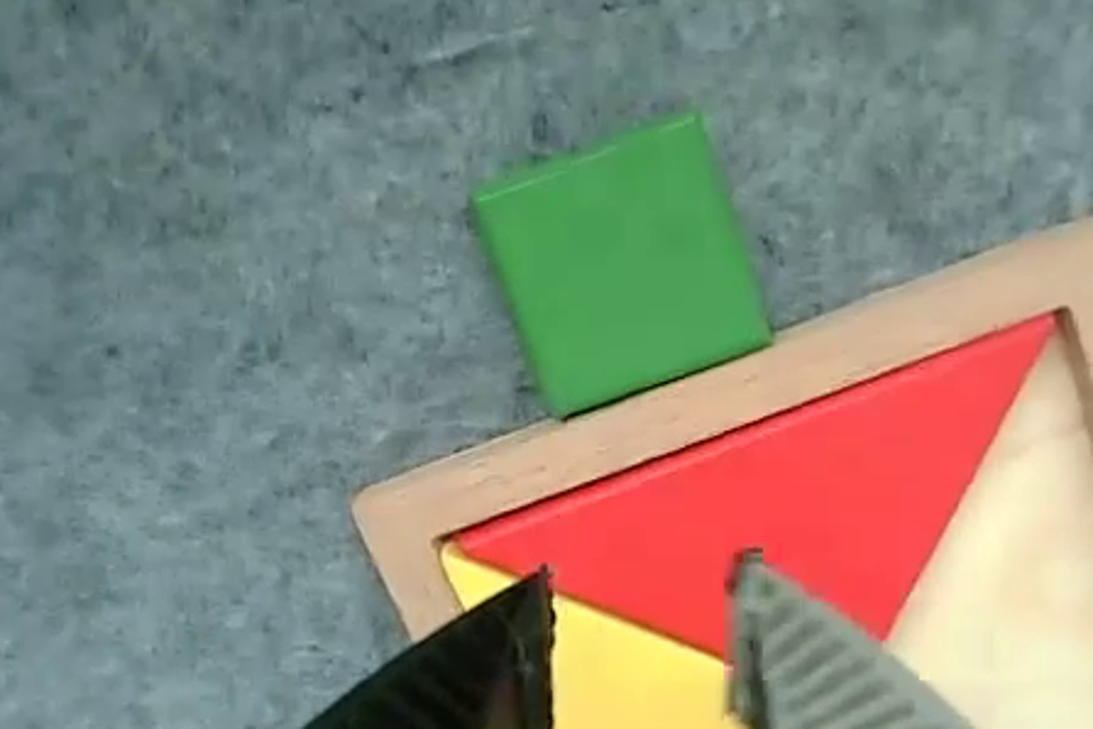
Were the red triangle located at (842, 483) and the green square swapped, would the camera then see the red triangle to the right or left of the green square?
left

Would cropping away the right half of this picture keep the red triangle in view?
no

